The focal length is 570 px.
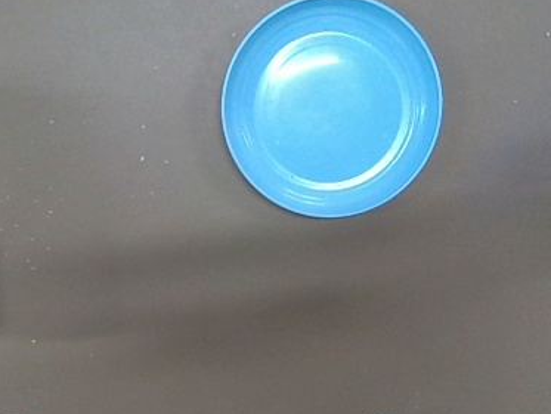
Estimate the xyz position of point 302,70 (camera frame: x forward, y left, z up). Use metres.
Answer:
(0.524, -0.023, 0.124)

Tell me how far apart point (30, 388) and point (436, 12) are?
21.09 inches

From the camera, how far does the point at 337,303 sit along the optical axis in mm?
570

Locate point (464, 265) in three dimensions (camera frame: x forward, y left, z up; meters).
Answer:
(0.575, -0.185, -0.058)

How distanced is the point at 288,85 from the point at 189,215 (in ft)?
0.50

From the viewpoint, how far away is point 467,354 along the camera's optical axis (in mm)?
589

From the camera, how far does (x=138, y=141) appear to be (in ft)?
1.74

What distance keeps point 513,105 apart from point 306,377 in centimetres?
33.1

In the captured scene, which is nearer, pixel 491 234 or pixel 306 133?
pixel 306 133

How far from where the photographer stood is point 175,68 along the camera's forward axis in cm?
52.3

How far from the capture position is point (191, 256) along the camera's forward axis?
0.55 m

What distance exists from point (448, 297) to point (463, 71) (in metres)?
0.22

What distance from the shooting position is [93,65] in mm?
517

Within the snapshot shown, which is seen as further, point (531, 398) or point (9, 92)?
point (531, 398)

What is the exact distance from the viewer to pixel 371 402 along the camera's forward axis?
1.934ft

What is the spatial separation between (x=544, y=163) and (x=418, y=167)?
5.12 inches

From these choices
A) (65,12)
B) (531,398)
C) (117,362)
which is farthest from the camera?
(531,398)

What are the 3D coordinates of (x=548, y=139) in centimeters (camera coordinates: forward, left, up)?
(56.2, -25.9, 6.4)

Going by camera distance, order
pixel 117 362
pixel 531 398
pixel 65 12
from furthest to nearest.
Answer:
pixel 531 398, pixel 117 362, pixel 65 12

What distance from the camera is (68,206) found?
0.54 m

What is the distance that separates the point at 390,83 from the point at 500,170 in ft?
0.45

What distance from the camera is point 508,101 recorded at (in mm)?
553

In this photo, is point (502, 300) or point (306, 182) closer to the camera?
point (306, 182)
